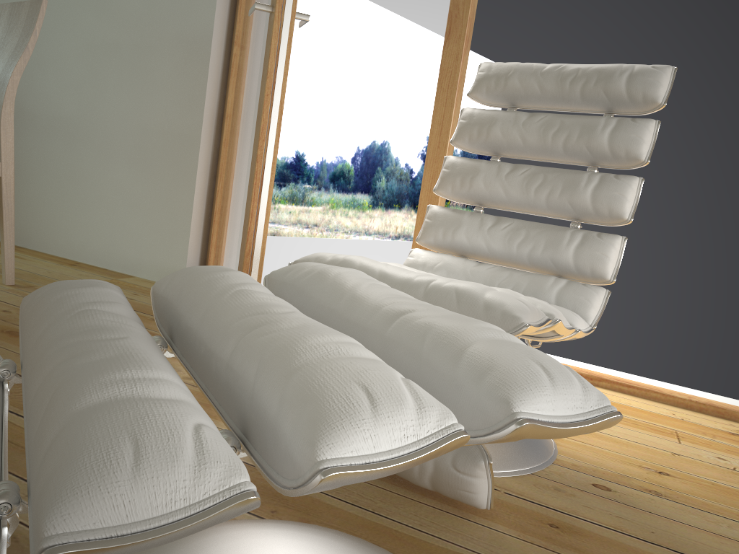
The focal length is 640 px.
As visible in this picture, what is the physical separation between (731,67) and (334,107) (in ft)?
64.1

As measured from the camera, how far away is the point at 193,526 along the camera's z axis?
0.37 metres

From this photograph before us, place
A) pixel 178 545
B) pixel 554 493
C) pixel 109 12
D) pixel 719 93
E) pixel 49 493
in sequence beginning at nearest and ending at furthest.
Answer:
pixel 49 493 < pixel 178 545 < pixel 554 493 < pixel 719 93 < pixel 109 12

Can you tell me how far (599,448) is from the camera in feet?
5.13

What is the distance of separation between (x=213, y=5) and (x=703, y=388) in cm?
226

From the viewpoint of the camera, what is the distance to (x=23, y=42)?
7.32 feet

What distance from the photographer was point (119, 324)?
0.61m

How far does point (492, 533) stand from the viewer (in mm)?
1091

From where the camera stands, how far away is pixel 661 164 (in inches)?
80.0

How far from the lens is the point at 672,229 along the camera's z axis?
6.66ft

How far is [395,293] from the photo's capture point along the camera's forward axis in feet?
2.51

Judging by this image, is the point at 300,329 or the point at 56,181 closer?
the point at 300,329

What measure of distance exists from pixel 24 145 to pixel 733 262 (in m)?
3.03

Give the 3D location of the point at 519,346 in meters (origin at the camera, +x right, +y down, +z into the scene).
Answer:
(0.14, 0.08, 0.58)

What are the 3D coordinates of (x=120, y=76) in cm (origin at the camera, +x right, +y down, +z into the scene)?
(-109, -79, 279)

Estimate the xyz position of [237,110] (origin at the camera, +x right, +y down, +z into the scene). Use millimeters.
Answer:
(-503, -561, 2429)

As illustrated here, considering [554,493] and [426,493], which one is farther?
[554,493]

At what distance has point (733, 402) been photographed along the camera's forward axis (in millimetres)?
1977

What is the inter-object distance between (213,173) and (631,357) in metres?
1.79

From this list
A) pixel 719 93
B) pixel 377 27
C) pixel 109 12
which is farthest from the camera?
pixel 377 27

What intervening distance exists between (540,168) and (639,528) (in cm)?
91

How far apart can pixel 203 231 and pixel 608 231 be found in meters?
1.62
